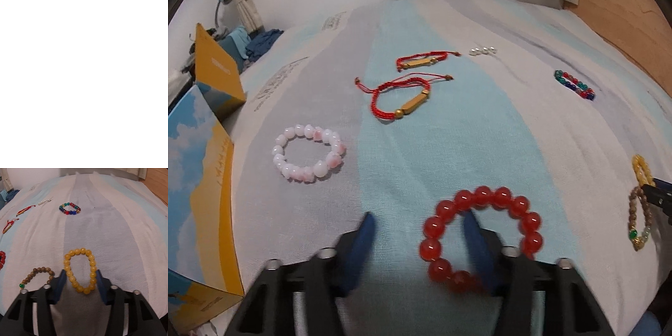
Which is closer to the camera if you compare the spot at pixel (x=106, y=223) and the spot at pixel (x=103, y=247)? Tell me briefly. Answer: Going with the spot at pixel (x=103, y=247).
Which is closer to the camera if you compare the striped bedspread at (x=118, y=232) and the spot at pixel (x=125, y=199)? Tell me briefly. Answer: Going with the striped bedspread at (x=118, y=232).
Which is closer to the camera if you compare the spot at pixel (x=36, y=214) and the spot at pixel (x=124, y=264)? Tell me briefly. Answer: Going with the spot at pixel (x=124, y=264).
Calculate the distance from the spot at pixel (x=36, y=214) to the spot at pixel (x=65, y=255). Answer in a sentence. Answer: They're about 19.8cm apart.
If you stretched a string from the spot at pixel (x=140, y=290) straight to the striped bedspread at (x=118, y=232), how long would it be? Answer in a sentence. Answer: I'd say 12.1cm.
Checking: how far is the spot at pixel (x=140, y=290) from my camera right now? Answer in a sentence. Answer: Its depth is about 9.6cm.
